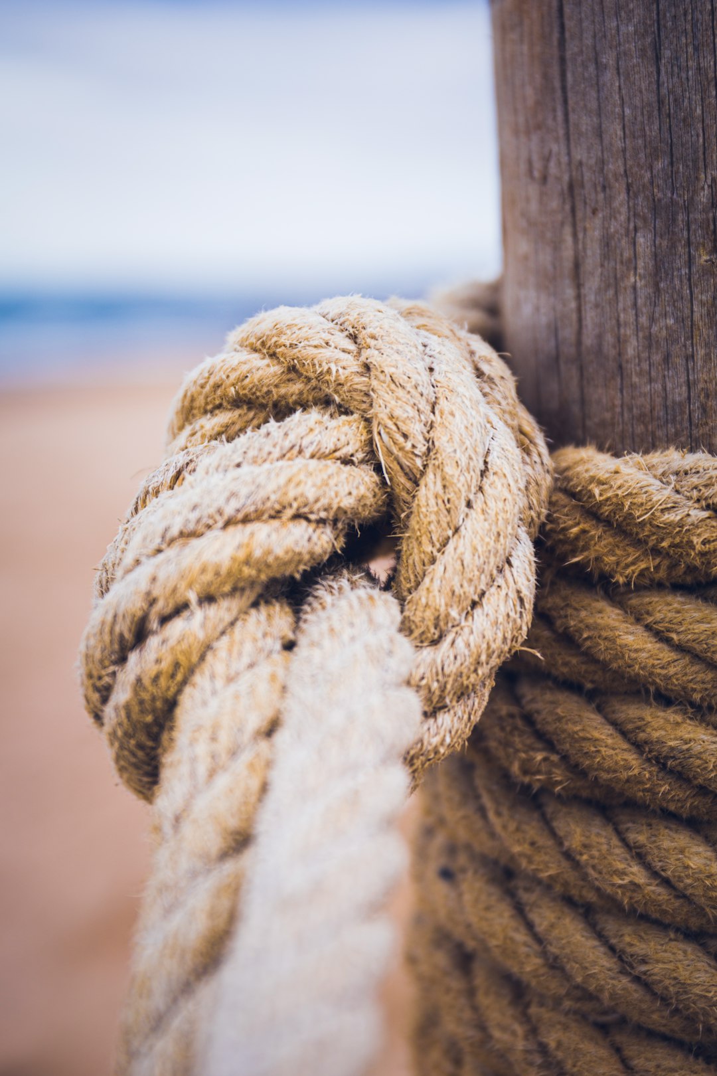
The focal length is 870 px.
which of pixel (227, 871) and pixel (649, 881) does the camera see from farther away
pixel (649, 881)

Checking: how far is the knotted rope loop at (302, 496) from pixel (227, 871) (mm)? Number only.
93

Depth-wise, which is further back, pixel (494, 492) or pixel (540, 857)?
pixel (540, 857)

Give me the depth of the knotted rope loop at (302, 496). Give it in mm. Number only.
228

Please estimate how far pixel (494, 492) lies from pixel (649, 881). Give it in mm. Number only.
137

